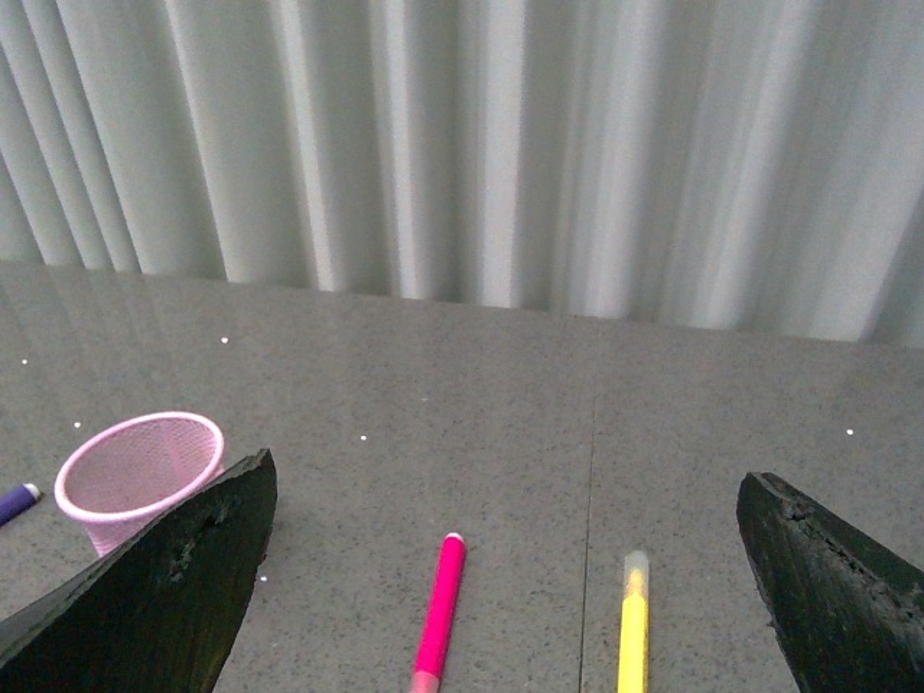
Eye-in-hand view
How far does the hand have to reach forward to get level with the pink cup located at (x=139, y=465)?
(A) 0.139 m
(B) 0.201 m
B
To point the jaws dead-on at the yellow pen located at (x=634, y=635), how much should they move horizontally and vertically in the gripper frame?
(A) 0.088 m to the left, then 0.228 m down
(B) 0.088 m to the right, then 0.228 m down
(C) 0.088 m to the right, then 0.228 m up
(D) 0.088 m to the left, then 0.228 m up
B
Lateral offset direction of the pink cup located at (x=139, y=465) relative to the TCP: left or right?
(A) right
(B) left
B
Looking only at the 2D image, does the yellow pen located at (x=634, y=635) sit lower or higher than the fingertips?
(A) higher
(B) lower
B
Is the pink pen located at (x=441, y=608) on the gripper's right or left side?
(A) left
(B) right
A
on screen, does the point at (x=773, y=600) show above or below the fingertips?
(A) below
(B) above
A
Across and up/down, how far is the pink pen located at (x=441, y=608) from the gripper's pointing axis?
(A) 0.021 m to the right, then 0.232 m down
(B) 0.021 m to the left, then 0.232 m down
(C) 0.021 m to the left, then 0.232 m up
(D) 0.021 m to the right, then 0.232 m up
B
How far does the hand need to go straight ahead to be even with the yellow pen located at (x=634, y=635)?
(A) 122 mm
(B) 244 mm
A
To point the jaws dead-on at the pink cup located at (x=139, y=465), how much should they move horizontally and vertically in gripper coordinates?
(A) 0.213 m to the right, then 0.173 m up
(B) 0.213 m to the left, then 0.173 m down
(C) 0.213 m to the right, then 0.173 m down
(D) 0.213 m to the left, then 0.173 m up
B
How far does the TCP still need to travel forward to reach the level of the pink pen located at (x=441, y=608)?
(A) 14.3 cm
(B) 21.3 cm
A
